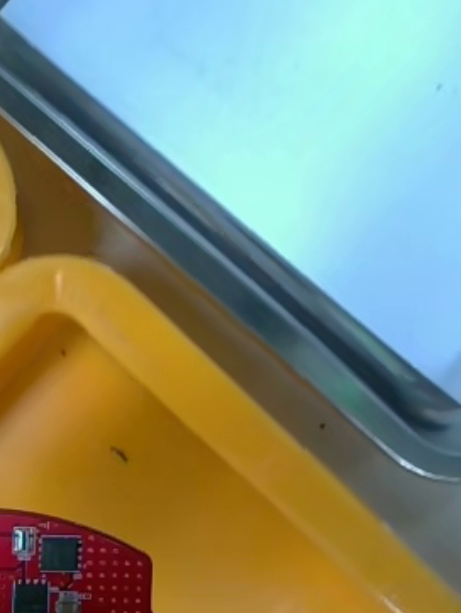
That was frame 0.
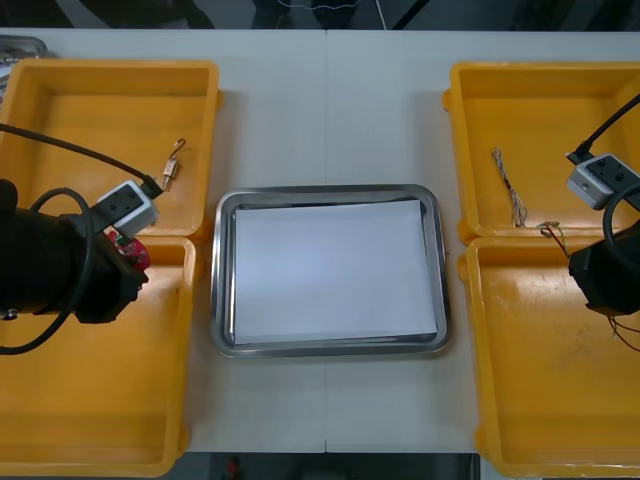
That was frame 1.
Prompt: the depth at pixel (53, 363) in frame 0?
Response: 22.9 cm

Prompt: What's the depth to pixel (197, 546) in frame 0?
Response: 24.0 cm

